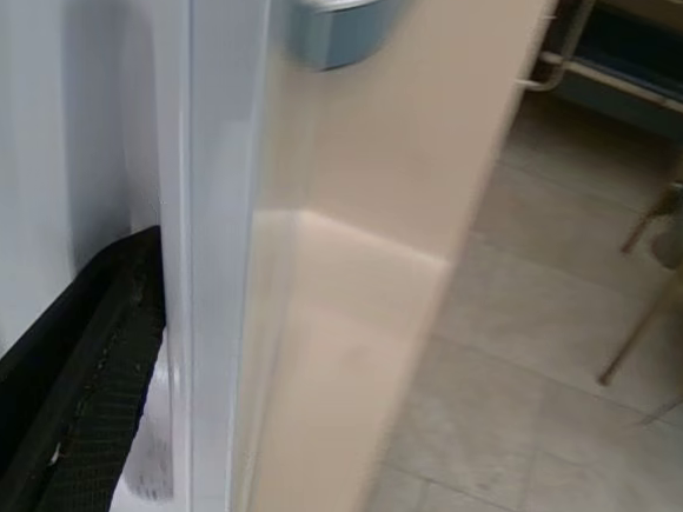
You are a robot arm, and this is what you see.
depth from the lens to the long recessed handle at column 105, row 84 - 4.1in
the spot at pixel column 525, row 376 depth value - 66.9in
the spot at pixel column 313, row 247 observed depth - 20.0in
